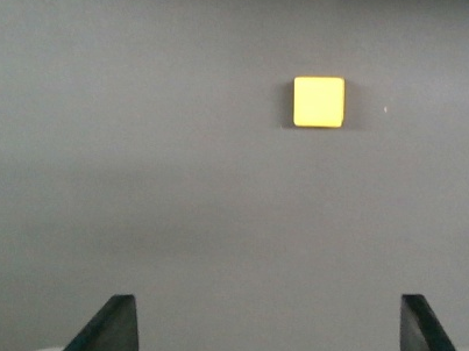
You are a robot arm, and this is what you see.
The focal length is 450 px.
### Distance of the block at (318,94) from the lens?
0.472 m

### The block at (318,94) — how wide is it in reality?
0.051 m

